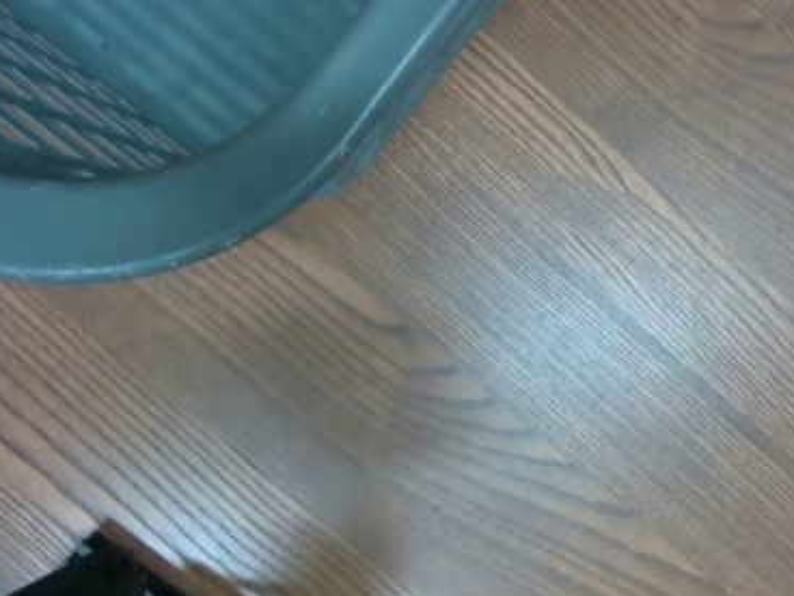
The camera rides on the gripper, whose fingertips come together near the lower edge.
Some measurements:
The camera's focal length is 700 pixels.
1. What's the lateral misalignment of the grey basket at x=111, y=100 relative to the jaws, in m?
Left: 0.21 meters.
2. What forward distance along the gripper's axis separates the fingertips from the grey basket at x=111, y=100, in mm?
326 millimeters.
